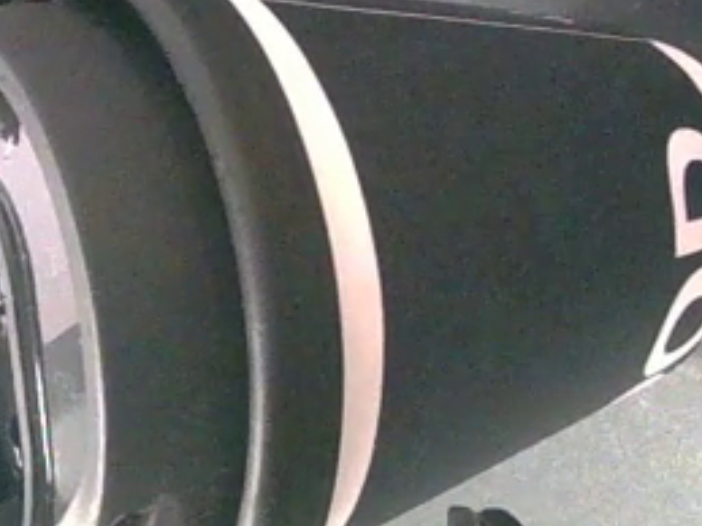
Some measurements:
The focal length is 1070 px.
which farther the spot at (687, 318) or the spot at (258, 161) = the spot at (687, 318)
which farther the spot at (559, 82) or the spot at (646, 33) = the spot at (646, 33)
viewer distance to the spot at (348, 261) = 0.11 metres
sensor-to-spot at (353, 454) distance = 0.11 metres
